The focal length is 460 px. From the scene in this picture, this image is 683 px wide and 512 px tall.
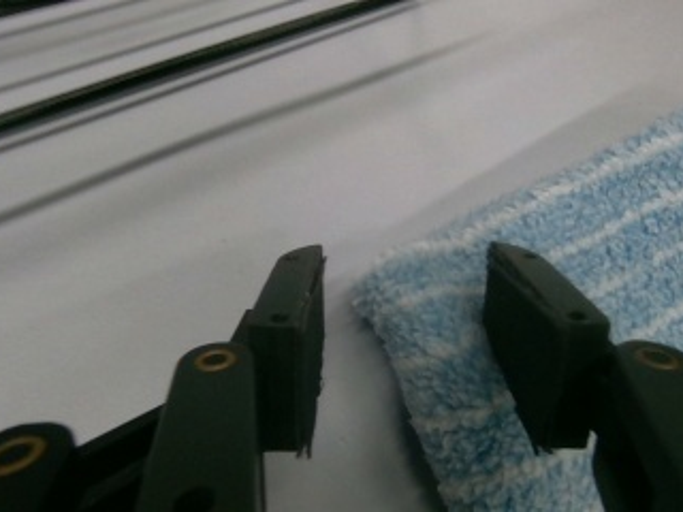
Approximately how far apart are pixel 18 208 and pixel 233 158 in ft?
0.181

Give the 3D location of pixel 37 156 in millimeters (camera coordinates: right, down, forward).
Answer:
(-81, -26, 124)

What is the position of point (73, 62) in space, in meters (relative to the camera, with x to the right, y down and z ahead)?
(-0.078, -0.056, 0.136)

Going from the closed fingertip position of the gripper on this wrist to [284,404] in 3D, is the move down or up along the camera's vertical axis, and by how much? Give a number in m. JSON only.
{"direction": "down", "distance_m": 0.017}

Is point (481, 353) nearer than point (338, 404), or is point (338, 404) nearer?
point (481, 353)

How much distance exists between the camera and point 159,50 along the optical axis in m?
0.141

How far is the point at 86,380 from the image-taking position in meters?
0.106

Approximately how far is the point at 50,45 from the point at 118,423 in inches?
4.33

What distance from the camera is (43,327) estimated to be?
0.109 metres

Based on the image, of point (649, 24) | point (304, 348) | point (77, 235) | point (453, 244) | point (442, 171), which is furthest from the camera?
point (649, 24)

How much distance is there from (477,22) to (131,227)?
13.7cm

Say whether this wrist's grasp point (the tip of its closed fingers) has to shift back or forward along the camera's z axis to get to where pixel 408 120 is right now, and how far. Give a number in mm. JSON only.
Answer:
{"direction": "forward", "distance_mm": 34}

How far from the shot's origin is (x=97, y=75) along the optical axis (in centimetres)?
13.5

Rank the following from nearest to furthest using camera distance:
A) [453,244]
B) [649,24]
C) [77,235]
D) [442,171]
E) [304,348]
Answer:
[304,348], [453,244], [77,235], [442,171], [649,24]

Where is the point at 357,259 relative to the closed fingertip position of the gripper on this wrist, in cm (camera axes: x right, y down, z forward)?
(-1.0, -0.6, 1.4)

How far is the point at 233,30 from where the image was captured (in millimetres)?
148

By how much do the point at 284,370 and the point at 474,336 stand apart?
0.123ft

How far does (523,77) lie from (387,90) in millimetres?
51

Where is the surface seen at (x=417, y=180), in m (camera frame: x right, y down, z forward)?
(0.023, -0.023, 0.138)

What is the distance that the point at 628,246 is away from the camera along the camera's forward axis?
0.099 m

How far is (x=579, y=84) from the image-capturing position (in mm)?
162

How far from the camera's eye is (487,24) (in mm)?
166

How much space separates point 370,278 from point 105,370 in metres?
0.065

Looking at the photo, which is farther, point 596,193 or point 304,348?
point 596,193

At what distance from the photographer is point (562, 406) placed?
67 millimetres

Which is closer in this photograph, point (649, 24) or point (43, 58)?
point (43, 58)

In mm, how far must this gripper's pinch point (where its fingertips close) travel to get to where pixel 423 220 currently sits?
29
